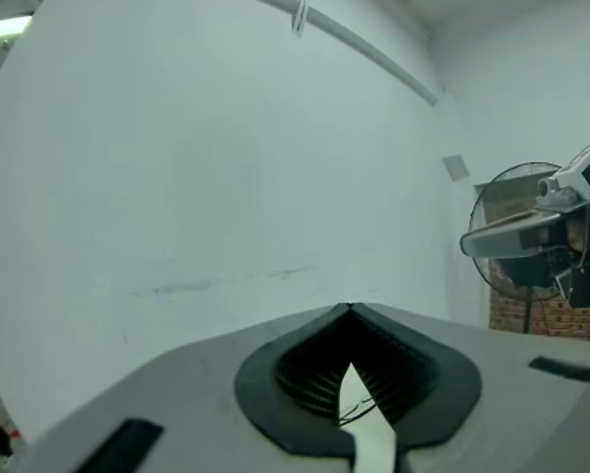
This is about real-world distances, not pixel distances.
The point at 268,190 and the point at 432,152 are 1210 mm apart.
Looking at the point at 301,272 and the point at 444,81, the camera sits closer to the point at 301,272.
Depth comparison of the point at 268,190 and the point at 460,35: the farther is the point at 460,35.
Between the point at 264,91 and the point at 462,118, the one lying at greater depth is the point at 462,118.
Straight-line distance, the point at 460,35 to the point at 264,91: 2052 mm.
